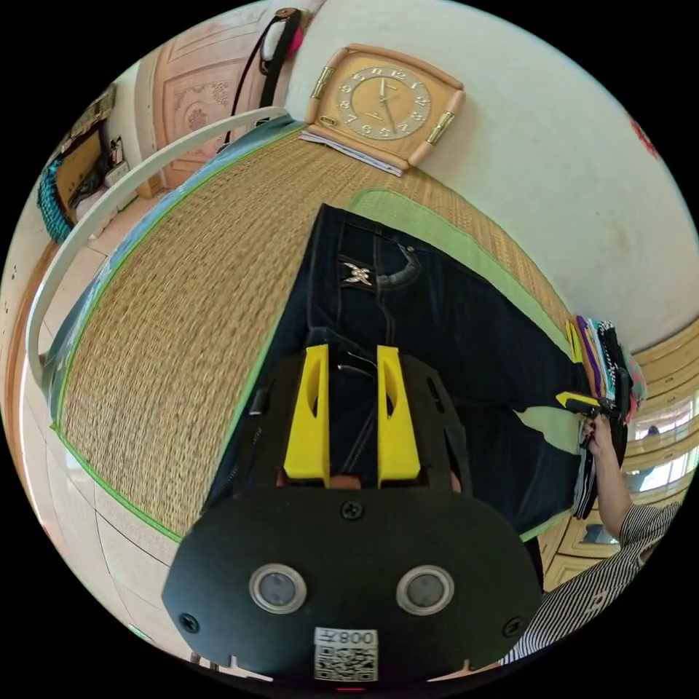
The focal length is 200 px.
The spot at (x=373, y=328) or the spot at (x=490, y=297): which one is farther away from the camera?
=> the spot at (x=490, y=297)
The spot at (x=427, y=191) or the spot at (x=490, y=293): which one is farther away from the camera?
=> the spot at (x=427, y=191)
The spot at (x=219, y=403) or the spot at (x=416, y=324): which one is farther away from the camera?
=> the spot at (x=416, y=324)
